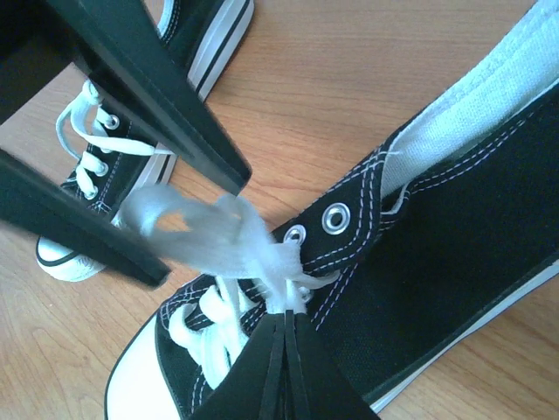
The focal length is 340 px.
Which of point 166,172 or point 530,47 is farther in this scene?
point 166,172

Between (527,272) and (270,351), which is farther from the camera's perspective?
(527,272)

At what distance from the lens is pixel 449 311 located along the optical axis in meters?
0.110

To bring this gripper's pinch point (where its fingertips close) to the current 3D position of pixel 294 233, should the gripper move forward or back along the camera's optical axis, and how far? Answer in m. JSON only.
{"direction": "forward", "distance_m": 0.020}

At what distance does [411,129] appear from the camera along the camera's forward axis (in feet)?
0.349

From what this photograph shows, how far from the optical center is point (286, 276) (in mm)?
101

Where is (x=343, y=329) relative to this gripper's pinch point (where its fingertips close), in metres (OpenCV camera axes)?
(0.022, 0.010, 0.030)

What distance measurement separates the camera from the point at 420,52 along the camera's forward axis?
0.562 feet

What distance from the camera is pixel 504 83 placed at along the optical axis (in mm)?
98

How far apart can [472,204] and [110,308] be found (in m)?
0.239

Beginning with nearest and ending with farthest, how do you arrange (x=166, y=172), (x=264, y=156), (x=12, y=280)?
(x=264, y=156) → (x=166, y=172) → (x=12, y=280)

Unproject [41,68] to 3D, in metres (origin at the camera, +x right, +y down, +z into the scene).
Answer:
(-0.077, -0.046, 0.110)

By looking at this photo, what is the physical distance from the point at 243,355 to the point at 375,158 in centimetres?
6.7

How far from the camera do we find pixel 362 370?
0.119m

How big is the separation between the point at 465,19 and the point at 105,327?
11.33 inches

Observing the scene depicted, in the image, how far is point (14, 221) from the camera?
0.066 m

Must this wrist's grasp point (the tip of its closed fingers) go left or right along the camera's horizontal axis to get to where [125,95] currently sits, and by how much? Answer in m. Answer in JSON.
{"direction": "left", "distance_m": 0.050}

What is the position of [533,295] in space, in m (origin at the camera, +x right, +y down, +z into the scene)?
(0.091, 0.031, 0.122)

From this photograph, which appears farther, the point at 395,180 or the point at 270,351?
the point at 395,180

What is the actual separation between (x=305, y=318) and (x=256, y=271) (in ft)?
0.070

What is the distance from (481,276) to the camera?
0.107 metres

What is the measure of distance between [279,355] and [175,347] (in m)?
0.093

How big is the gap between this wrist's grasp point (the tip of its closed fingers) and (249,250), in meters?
0.024

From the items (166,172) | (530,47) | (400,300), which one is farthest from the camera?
(166,172)

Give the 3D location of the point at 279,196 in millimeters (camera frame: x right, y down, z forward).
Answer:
(0, -7, 193)

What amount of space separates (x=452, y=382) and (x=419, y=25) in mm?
167

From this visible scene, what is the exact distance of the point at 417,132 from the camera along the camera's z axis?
10.8 cm
